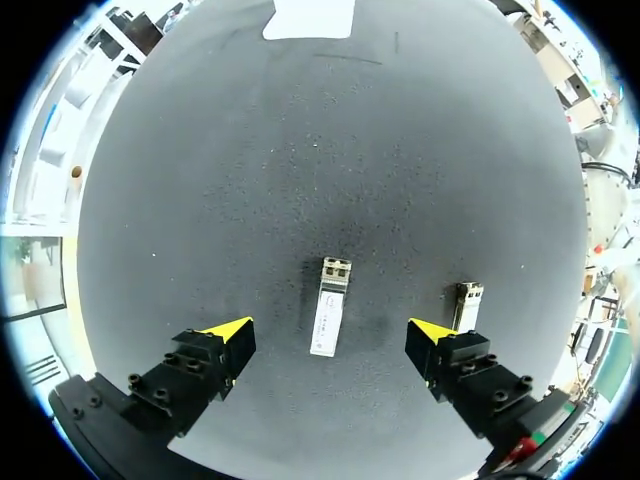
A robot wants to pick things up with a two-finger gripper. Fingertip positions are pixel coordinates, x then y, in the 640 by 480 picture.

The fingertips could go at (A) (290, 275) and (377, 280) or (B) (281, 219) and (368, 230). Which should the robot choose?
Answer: A

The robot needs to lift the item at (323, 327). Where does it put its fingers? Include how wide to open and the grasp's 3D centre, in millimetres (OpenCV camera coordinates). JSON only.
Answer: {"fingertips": [[297, 303], [360, 312]], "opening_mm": 36, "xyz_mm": [0, 36, 115]}

